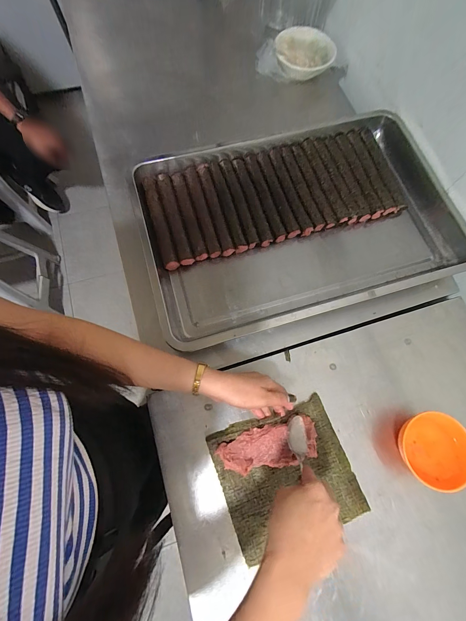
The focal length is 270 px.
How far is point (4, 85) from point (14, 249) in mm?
1104

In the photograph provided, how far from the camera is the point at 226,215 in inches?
21.21

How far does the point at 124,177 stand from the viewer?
0.540 m

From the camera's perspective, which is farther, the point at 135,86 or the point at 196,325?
the point at 135,86

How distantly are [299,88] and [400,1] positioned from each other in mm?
219

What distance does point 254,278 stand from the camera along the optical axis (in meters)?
0.521

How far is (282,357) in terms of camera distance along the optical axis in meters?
0.472

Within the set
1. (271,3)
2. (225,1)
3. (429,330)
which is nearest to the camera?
(429,330)

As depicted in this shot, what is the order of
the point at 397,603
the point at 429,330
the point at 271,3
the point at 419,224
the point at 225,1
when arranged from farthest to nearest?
the point at 225,1
the point at 271,3
the point at 419,224
the point at 429,330
the point at 397,603

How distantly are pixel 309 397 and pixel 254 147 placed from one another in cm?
49.3

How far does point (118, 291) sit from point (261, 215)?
106.5 centimetres

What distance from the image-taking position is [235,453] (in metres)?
0.418

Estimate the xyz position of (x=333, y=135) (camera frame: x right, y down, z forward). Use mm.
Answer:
(214, -372, 581)

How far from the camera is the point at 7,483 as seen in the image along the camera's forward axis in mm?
145

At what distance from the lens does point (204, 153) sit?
21.87 inches

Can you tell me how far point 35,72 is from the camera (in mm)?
1374

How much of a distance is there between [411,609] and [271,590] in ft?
1.029

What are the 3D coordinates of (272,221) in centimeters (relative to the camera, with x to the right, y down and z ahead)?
(7.8, -17.3, 53.3)

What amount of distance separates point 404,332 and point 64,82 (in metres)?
1.814

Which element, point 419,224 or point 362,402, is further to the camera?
point 419,224

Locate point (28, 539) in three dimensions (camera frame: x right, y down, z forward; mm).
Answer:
(-108, 121, 145)

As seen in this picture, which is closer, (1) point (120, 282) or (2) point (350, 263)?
(2) point (350, 263)

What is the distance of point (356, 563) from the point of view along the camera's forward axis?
39.3cm
